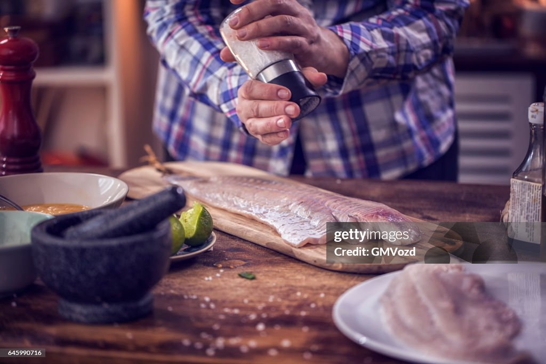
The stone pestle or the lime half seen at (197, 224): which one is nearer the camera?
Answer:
The stone pestle.
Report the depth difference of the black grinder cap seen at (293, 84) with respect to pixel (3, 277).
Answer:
Roughly 0.17 m.
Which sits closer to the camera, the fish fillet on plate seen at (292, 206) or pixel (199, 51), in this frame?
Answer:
The fish fillet on plate seen at (292, 206).
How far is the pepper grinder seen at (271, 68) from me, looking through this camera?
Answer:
Roughly 1.22 m.
